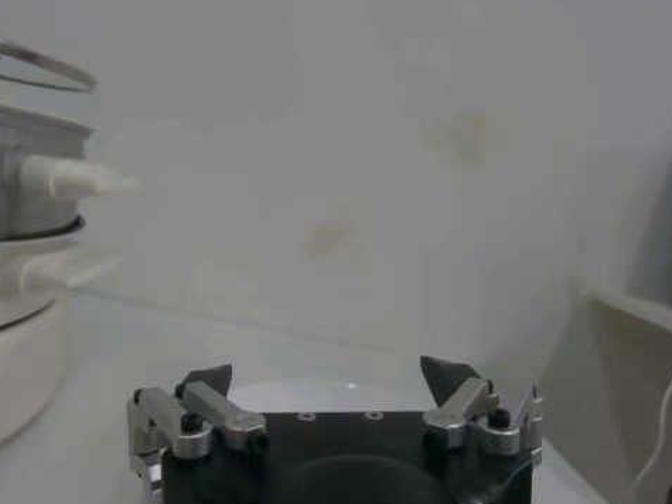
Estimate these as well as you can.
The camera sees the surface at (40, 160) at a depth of 26.0 cm.
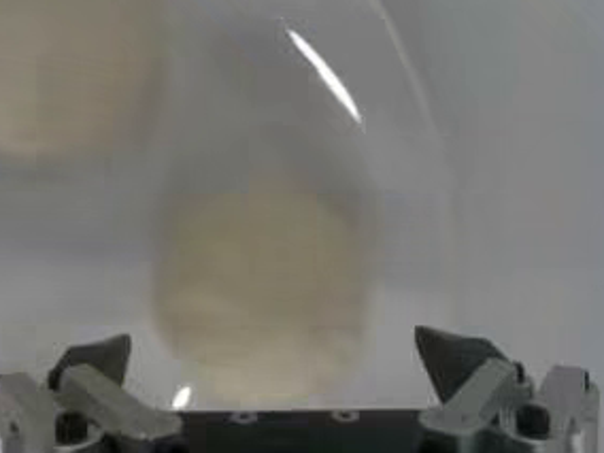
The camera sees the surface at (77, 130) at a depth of 22.5 cm.
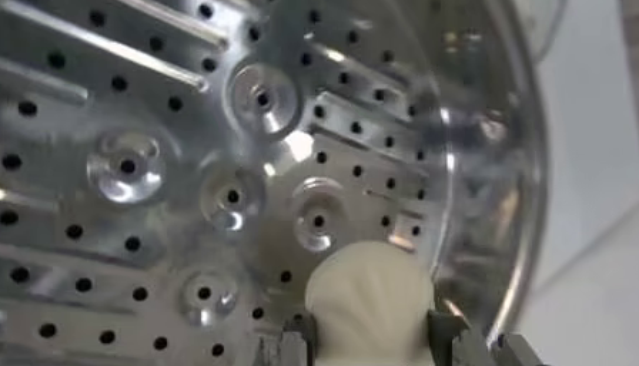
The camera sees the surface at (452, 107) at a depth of 28.6 cm.
